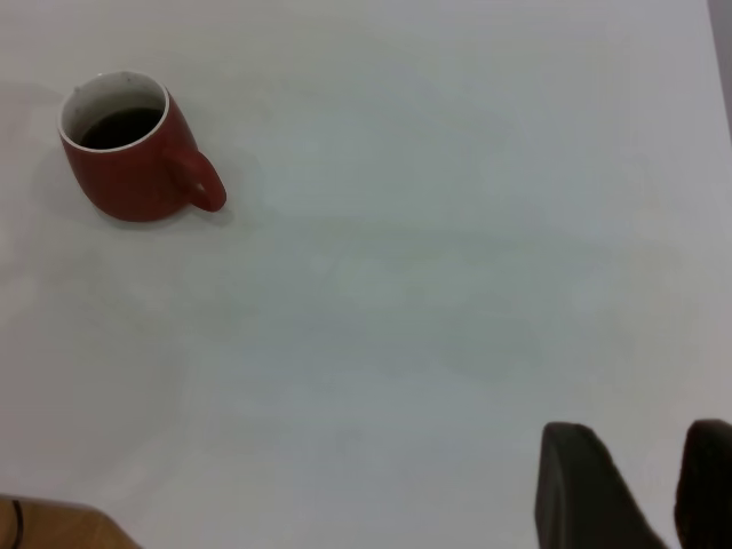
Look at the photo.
Please identify which of the cup and pixel (573, 63) is nearest the camera. Answer in a sentence. Depth-wise, of the cup and pixel (573, 63), the nearer is the cup.
For this image, determine the depth of pixel (278, 424). A rough figure will do. Answer in a sentence. In this image, the depth of pixel (278, 424) is roughly 499 millimeters.
Along the viewing direction, how far away is pixel (29, 151)? A rough figure will do. Answer in a sentence. The camera sees pixel (29, 151) at a depth of 613 millimeters.
